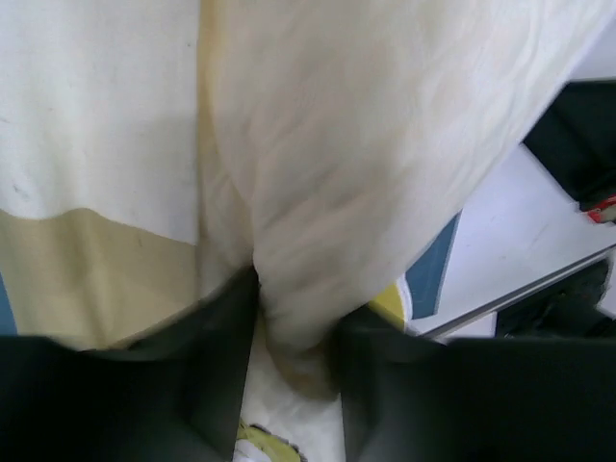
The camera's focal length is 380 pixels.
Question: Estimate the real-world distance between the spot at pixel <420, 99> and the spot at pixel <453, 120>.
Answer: 13 mm

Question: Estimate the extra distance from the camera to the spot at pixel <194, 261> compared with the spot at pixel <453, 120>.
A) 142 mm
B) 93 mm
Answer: B

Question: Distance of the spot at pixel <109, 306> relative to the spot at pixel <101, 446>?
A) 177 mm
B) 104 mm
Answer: A

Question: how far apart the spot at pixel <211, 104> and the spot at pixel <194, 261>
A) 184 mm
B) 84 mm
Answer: B

